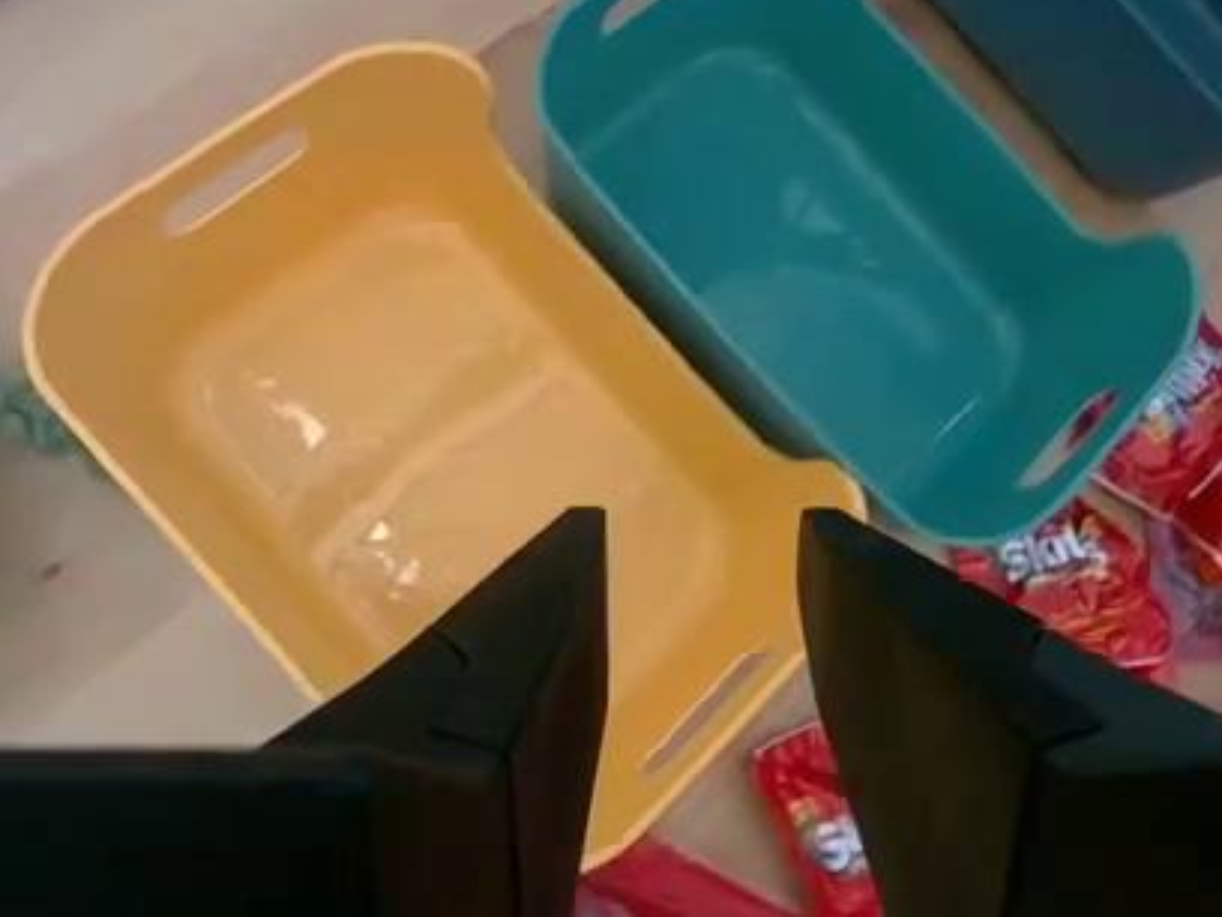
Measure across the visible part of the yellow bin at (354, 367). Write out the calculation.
Physical span ≈ 20.4 cm
Edge pixels: (190, 153), (720, 748)
Span in the image = sqrt((720 - 190)^2 + (748 - 153)^2) = 797 px
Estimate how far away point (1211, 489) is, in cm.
35.9
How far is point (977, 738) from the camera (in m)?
0.065
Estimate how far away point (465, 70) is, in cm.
27.7
